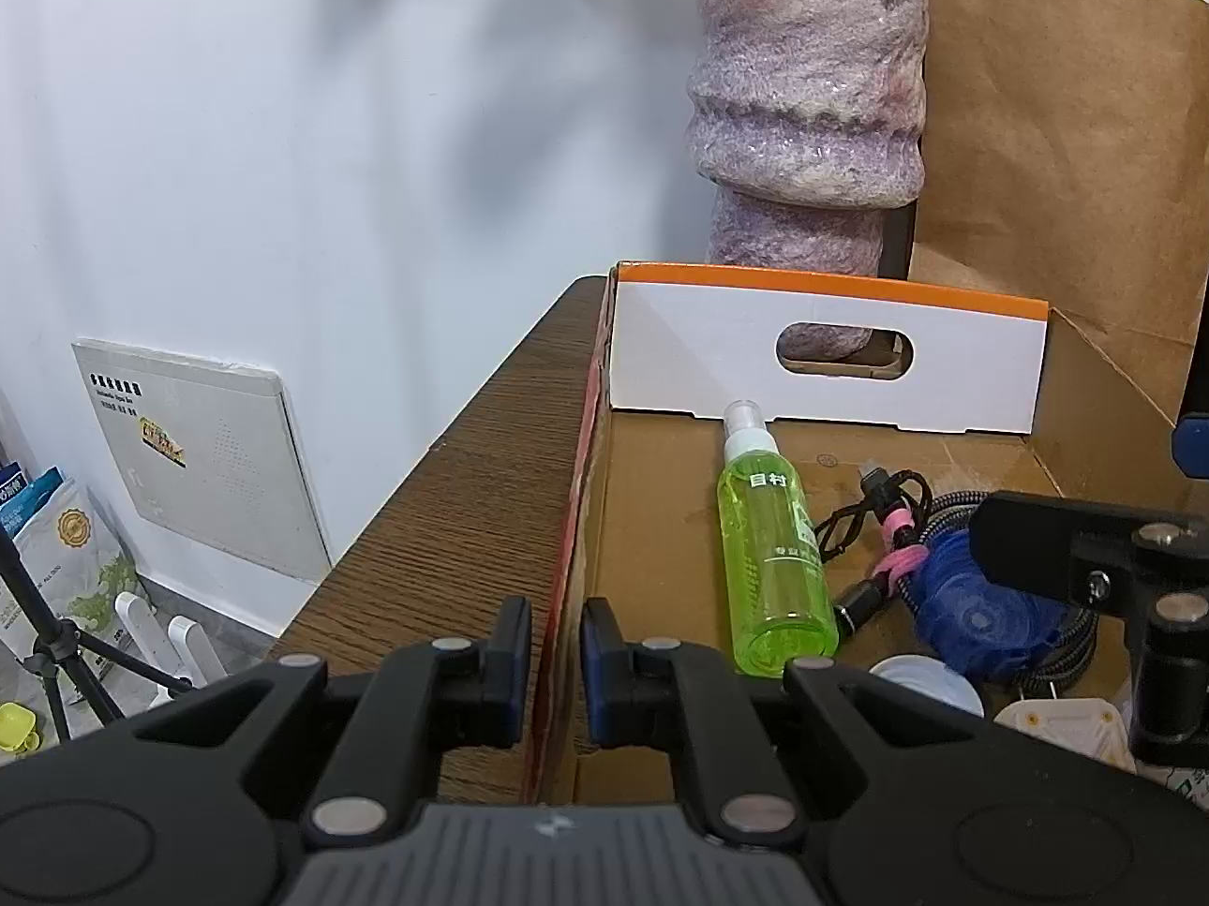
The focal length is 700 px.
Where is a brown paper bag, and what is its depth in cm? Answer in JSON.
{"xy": [1073, 79], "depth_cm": 27.1}
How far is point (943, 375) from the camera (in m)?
0.300
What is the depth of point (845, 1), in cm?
25.3
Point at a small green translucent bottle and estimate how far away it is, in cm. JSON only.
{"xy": [782, 616], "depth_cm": 19.2}
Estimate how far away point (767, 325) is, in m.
0.305
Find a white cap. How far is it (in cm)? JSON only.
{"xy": [745, 417], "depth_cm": 28.5}
